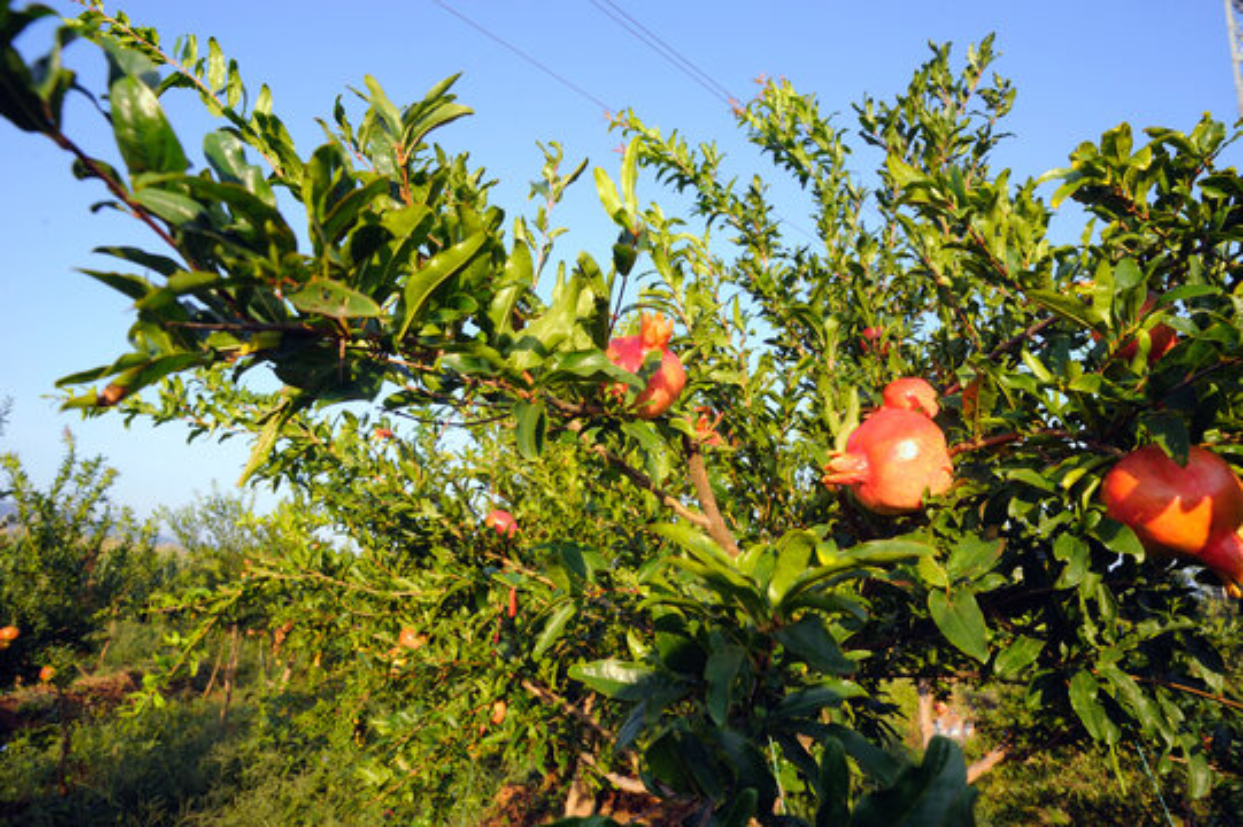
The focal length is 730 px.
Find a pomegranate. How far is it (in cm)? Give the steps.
Location: (1182, 508)
Edge pixels: (1115, 465), (1241, 552)
Apparent size = √((1241 − 1115)² + (552 − 465)²) = 153 px
True size ≈ 9.8 cm
Depth = focal length × true size ÷ apparent size = 730 × 9.8 ÷ 153 = 46.8 cm
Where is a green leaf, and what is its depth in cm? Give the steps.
Location: (437, 276)
Edge pixels: (396, 336), (481, 230)
Apparent size = √((481 − 396)² + (336 − 230)²) = 136 px
True size ≈ 6.7 cm
Depth = focal length × true size ÷ apparent size = 730 × 6.7 ÷ 136 = 36.0 cm
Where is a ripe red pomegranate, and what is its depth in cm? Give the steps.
Location: (892, 462)
Edge pixels: (823, 478), (947, 451)
Apparent size = √((947 − 823)² + (478 − 451)²) = 127 px
True size ≈ 9.4 cm
Depth = focal length × true size ÷ apparent size = 730 × 9.4 ÷ 127 = 54.0 cm
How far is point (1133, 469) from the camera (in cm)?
47.0
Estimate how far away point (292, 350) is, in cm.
35.3
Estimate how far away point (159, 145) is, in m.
0.29
